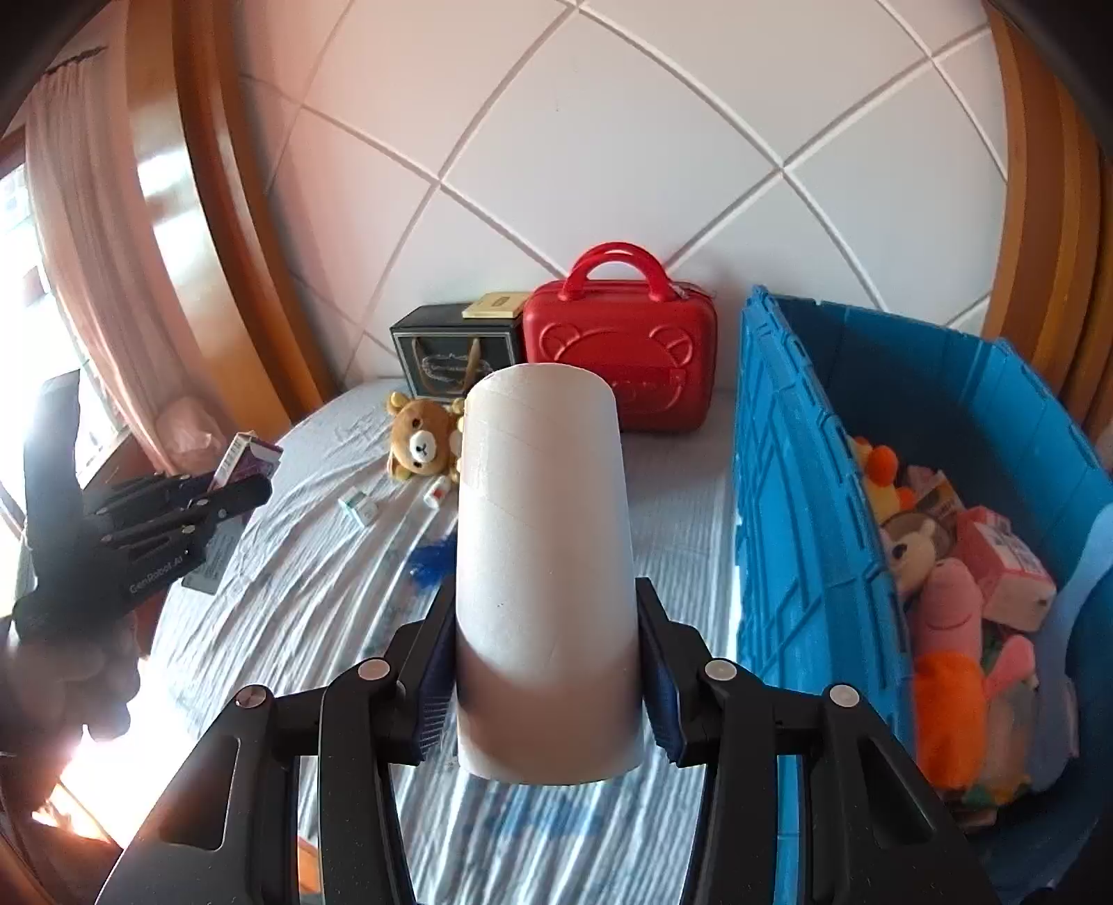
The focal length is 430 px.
Q1. Facing the lens head-on, would the toy-filled crate at (825, 372) be off to your left or right?
A1. left

Q2. If a printed copy of the photo were rotated by 180 degrees twice, where would the toy-filled crate at (825, 372) be, right or left?
A2. right

